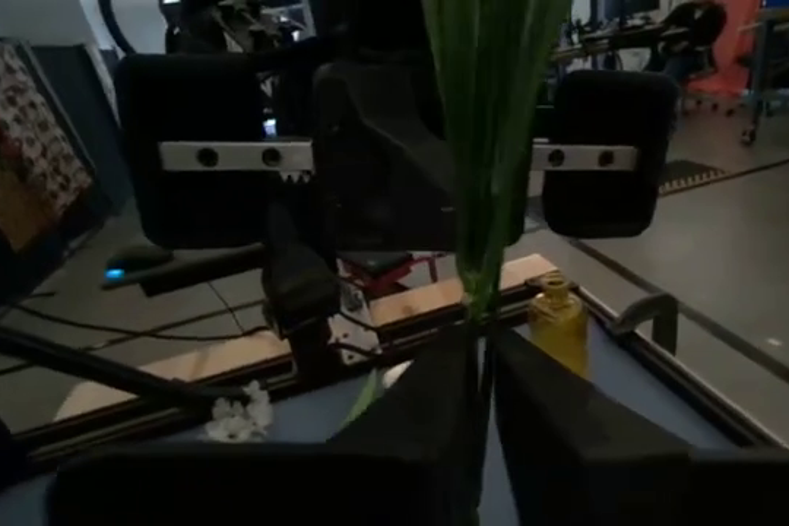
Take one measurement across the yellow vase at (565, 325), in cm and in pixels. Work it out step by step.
Actual size ≈ 6.0 cm
Endpoints: (529, 325), (586, 325)
Size in pixels = 586 - 529 = 57 px
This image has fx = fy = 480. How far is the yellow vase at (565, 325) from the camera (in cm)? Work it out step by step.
Distance from the camera = focal length × actual size / size in pixels = 480 × 6.0 / 57 = 50.5 cm
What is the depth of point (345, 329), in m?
0.65
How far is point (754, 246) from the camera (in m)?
2.38
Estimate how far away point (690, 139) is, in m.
4.01
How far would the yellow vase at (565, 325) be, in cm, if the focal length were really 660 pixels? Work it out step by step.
Distance from the camera = focal length × actual size / size in pixels = 660 × 6.0 / 57 = 69.5 cm
